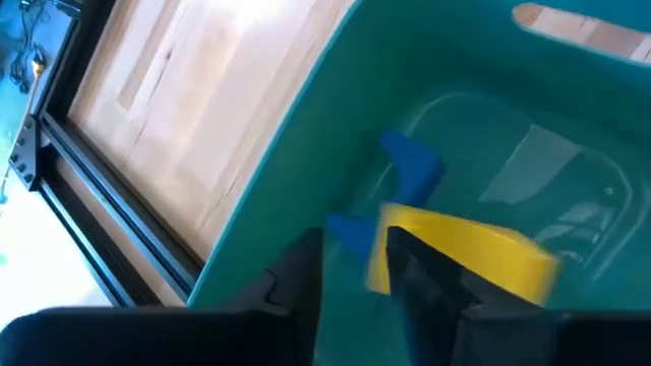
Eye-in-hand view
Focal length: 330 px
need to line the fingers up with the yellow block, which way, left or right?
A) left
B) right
B) right
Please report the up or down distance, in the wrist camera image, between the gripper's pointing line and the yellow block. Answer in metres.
0.005 metres down
